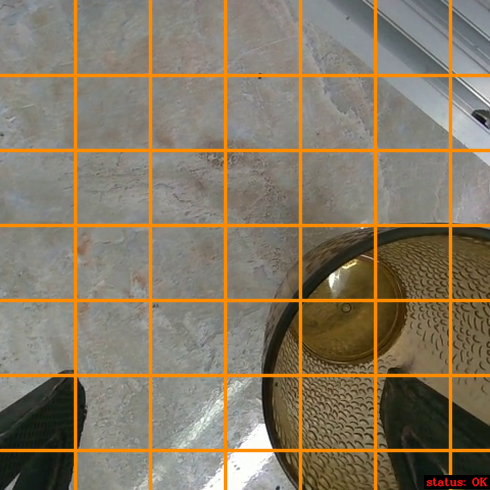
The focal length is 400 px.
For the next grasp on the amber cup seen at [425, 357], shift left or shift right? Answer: Right.
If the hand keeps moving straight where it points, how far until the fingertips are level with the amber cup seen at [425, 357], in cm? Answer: 4.1cm.
